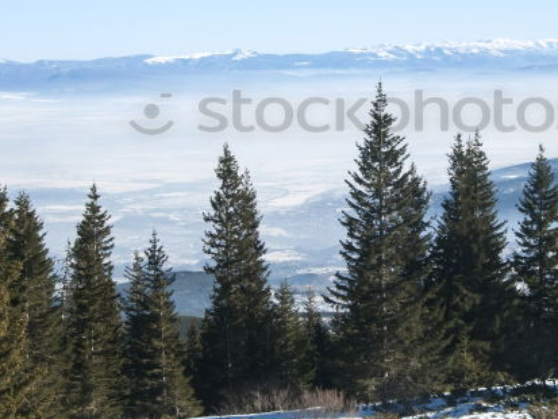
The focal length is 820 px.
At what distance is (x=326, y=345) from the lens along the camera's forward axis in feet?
163

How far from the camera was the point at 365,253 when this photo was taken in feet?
144

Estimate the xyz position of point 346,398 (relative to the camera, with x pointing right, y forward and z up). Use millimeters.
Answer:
(3560, 43101, -9542)

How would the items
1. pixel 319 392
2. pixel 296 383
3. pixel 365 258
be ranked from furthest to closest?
pixel 296 383 → pixel 365 258 → pixel 319 392

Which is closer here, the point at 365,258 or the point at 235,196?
the point at 365,258

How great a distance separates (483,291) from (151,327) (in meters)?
19.6

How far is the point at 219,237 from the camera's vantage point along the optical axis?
172 ft

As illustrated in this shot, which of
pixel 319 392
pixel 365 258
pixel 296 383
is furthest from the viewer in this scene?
pixel 296 383

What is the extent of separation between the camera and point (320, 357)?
172ft

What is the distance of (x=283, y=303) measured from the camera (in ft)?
191

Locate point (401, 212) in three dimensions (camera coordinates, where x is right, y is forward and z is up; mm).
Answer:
(6791, 44855, -177)

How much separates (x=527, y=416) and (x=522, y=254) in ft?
75.6

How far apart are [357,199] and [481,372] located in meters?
10.9

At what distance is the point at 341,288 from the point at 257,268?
1055cm

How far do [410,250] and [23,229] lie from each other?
21745 mm

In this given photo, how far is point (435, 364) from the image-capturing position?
43.0 metres

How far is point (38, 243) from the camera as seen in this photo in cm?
5086

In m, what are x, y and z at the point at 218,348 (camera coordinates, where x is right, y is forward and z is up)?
(-3.73, 54.40, -8.73)

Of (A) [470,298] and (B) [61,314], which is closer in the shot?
(A) [470,298]

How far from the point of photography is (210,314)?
54956 millimetres

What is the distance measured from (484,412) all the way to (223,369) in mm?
28218

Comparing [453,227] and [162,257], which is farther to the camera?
[162,257]

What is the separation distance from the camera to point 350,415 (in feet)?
101
